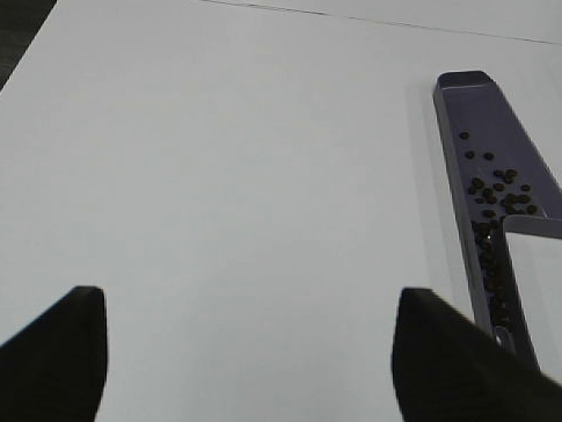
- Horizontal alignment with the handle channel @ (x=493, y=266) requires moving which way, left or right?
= right
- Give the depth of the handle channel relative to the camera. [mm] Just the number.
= 429
